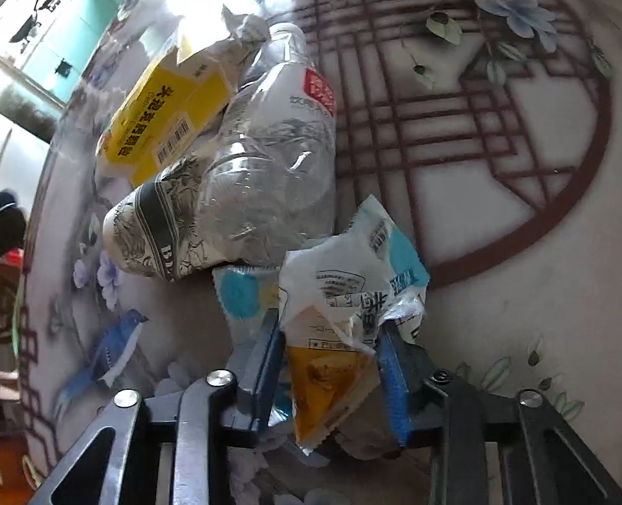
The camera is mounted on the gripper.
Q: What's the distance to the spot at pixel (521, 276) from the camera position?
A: 13.3 centimetres
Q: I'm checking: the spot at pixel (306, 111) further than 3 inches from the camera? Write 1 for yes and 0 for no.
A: 1
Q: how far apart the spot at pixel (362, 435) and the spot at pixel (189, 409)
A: 10.6 centimetres
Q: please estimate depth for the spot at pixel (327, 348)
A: 11.0 centimetres
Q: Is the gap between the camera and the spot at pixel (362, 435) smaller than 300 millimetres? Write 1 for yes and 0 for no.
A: 1
